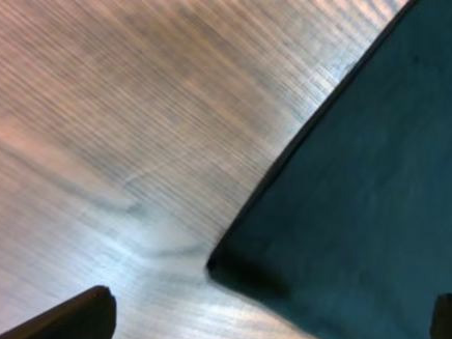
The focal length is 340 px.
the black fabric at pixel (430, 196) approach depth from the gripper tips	8.9 cm
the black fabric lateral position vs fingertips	right 8.4 cm
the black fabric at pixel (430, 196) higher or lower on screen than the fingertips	higher
